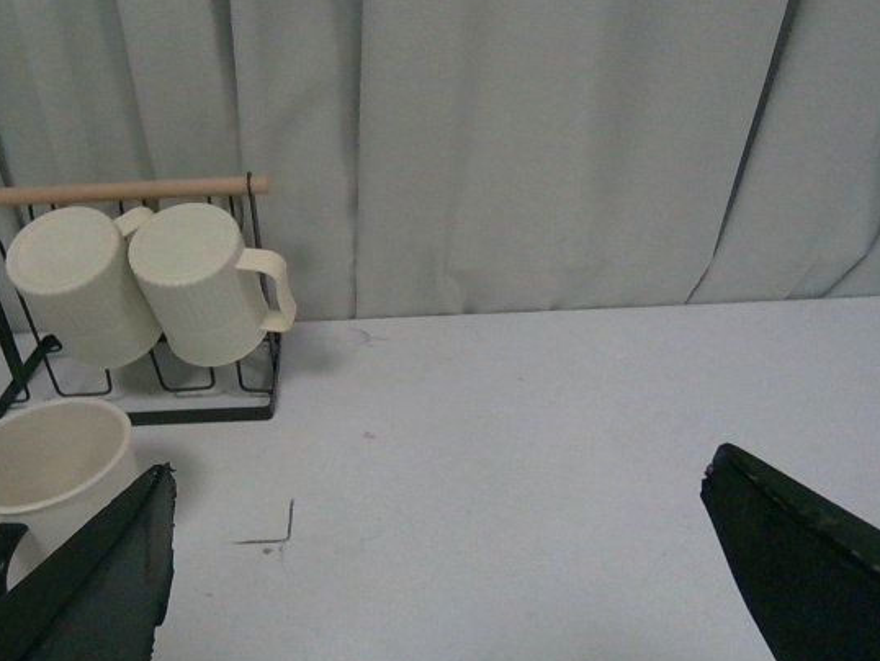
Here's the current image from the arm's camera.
Query: What does the cup at (193, 265) measure across, in inches? Round it. Reply in plain English.
Result: I'd put it at 3 inches.
Query: What's the camera's distance to the cup at (193, 265), in inches? Round it. Reply in plain English.
Result: 16 inches from the camera.
